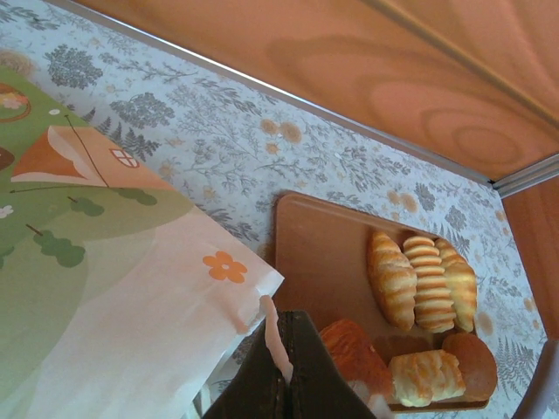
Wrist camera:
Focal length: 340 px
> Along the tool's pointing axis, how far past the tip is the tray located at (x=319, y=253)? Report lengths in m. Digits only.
0.32
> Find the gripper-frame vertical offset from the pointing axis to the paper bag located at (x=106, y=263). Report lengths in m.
0.06 down
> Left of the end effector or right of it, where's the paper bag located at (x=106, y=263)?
left
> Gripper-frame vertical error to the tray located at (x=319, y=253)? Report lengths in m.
0.19 down
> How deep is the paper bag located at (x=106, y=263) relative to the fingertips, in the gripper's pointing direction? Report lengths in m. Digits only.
0.11
